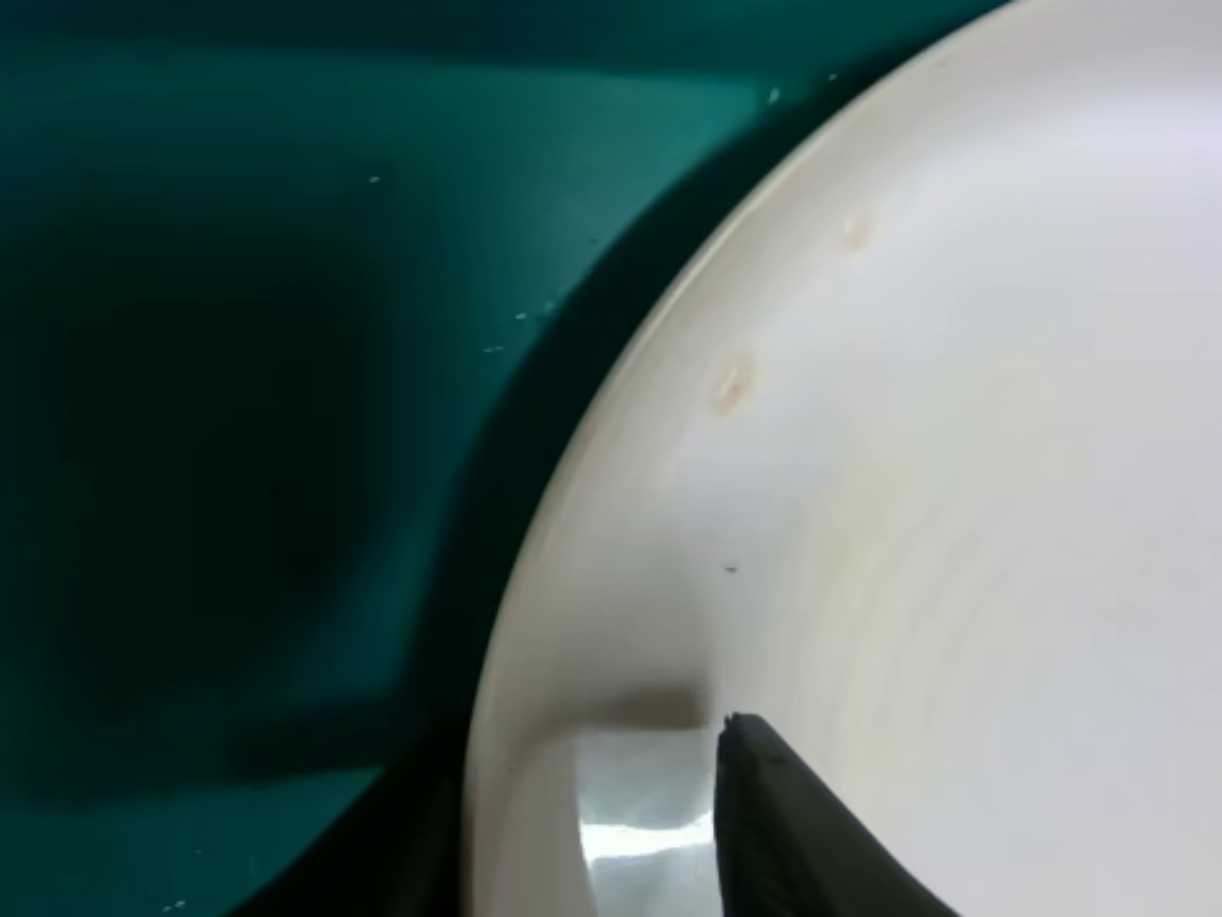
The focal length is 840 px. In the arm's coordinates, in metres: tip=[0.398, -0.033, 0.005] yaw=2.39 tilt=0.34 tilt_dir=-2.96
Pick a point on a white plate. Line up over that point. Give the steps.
White plate: at (943, 517)
Spot straight below the gripper: (590, 742)
Offset right in the picture ≈ 0.046 m
Offset up in the picture ≈ 0.024 m
Picture right, in the arm's axes = (cos(yaw), sin(yaw)) = (cos(2.39), sin(2.39)) = (-0.731, 0.683)
Picture up, in the arm's axes = (-sin(yaw), cos(yaw)) = (-0.683, -0.731)
Move = offset right × picture right + offset up × picture up = 0.046 × (-0.731, 0.683) + 0.024 × (-0.683, -0.731) = (-0.050, 0.014) m
Target = tip + move = (0.398, -0.033) + (-0.050, 0.014) = (0.348, -0.019) m
Distance to move = √((-0.050)² + 0.014²) = 0.052 m
Lined up before moving (within 0.02 m)? 0.052 ≥ 0.02, so no
